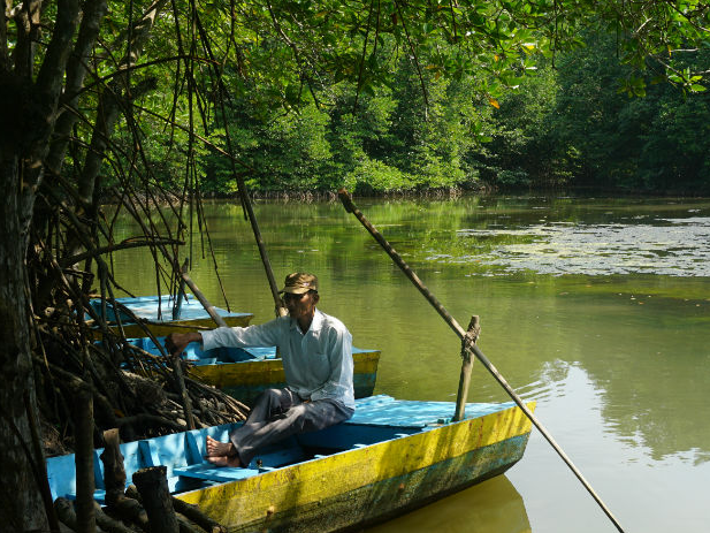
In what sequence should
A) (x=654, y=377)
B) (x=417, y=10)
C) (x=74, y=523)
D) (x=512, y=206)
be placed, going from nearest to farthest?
(x=74, y=523) → (x=417, y=10) → (x=654, y=377) → (x=512, y=206)

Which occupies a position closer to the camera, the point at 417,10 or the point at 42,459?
the point at 42,459

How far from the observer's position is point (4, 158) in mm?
2711

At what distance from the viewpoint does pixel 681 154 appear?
40.9 meters

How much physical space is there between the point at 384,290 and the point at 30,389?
11354 mm

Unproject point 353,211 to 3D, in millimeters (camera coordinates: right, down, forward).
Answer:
(-9, -394, 6354)

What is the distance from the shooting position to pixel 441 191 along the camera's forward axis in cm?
4735

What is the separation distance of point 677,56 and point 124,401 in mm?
37310

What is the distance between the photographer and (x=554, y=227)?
79.5 ft

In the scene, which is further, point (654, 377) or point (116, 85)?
point (654, 377)

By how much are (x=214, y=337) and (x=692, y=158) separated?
38312 mm

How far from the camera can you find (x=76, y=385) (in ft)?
16.7

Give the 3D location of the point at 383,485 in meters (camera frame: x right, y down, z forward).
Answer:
(0.16, 1.25, 5.14)

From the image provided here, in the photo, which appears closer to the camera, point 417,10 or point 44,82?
point 44,82

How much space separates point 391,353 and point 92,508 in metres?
7.28

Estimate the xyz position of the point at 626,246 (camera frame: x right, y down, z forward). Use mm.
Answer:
(5742, -416, 18936)

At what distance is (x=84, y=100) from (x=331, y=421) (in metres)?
5.42

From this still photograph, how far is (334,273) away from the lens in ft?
52.1

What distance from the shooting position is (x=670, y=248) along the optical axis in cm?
1859

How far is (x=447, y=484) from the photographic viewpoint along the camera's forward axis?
5.68 m

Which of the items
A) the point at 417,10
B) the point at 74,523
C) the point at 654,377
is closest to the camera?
the point at 74,523

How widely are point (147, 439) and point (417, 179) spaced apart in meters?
40.6

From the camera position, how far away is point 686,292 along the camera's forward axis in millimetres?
13144
